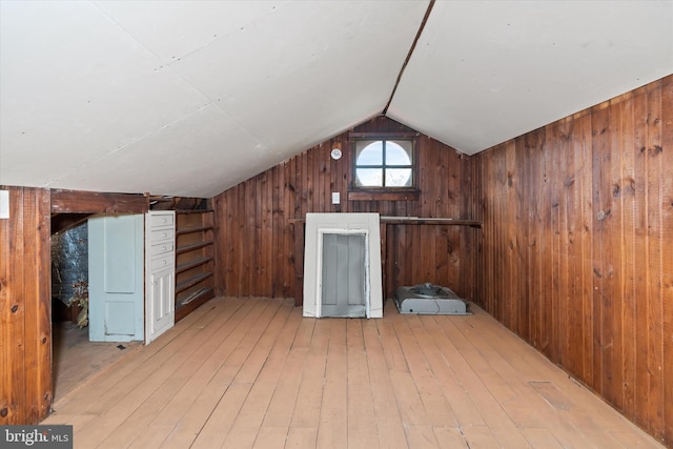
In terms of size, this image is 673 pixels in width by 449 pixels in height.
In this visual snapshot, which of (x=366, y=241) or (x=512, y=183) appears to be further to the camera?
(x=366, y=241)

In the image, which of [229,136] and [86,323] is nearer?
[229,136]

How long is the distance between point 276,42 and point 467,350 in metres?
2.69

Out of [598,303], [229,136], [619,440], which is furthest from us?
[229,136]

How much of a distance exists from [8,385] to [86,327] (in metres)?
1.88

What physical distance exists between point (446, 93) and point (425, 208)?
191 centimetres

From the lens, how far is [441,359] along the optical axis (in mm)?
2953

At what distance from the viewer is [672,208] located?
1.81 m

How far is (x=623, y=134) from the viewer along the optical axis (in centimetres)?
213

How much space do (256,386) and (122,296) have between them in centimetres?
159

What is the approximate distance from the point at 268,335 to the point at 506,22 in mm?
2993

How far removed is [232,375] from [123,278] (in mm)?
1397

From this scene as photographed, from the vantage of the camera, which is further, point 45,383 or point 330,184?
point 330,184

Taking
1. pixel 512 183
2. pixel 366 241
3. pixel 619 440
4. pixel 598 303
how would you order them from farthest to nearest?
pixel 366 241 → pixel 512 183 → pixel 598 303 → pixel 619 440

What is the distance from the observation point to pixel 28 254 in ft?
6.72

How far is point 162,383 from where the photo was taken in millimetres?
2545

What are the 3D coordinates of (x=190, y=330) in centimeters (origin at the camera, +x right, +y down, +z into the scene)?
(-140, 102, 363)

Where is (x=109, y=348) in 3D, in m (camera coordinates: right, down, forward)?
(-1.87, 1.03, 3.13)

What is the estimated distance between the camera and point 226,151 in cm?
327

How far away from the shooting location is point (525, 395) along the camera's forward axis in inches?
92.8

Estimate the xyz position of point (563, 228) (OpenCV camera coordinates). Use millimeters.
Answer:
(1638, 30, 2736)

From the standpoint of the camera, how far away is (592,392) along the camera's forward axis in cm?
237

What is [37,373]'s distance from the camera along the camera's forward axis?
6.84 feet
